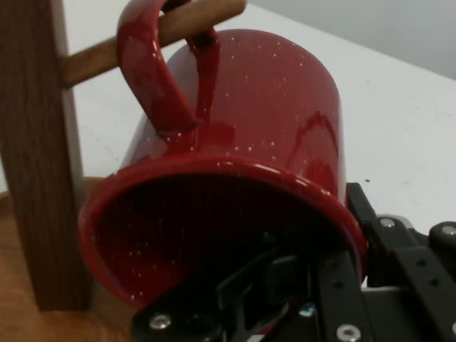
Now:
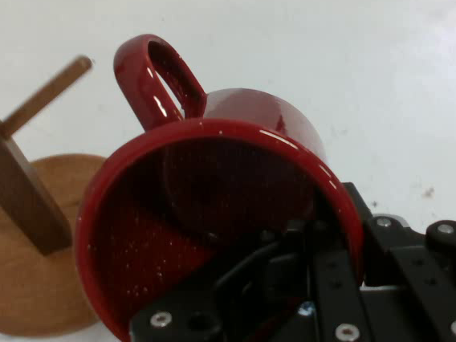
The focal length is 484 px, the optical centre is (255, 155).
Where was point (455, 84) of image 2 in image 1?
out of view
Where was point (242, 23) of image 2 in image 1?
[374, 109]
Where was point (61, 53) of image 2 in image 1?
hidden
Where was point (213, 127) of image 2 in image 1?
moved
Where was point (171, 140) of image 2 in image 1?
moved
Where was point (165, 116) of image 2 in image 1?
moved
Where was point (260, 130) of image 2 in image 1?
moved
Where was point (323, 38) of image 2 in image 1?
out of view
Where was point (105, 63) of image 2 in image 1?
hidden
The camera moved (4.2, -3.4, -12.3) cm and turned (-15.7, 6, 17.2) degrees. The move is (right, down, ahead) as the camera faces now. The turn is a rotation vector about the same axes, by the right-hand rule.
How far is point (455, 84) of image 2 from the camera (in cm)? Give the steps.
Same point in image 1: out of view, so can't triangulate
Depth by eye ≈ 48.3 cm
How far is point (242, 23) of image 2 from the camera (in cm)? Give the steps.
Same point in image 1: (374, 109)
Lens distortion: small
With the camera's turn undone = (374, 109) rotated by (15.7, -6, -17.2) degrees = (288, -56)
Shift in y = -56 - 23 = -79 px
Pixels from centre = -56 - 155 = -211 px
Depth = (focal length * move down - pixels from centre * move ahead) / shift = (484 * (-3.4) - (-211) * (-12.3)) / (-79) = (-1645.6 - 2595.3) / (-79) = -4240.9 / (-79) = 53.7 cm
